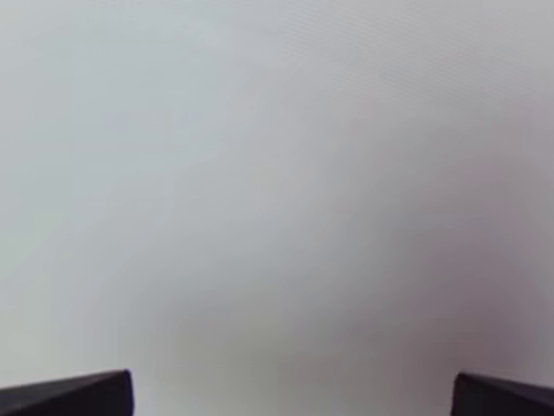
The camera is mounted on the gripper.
<question>What's the distance from my viewpoint to pixel (116, 143)?</question>
<answer>15.1 cm.</answer>
<question>What's the straight distance from pixel (354, 220) over to pixel (509, 121)?</question>
<answer>5.2 cm.</answer>
<question>Could you estimate how far pixel (77, 37) is from the camera?</question>
<answer>13.6 cm.</answer>
<question>Could you estimate how far pixel (521, 318) is from the camera?</question>
<answer>17.1 cm.</answer>
<question>Report the depth value at pixel (360, 246).</question>
<answer>16.1 cm.</answer>
<question>I'm trying to tell which is farther from the camera, pixel (509, 121) or pixel (4, 219).</question>
<answer>Pixel (4, 219).</answer>
<question>How far away from the viewer does pixel (354, 220) sit?</question>
<answer>15.7 cm.</answer>
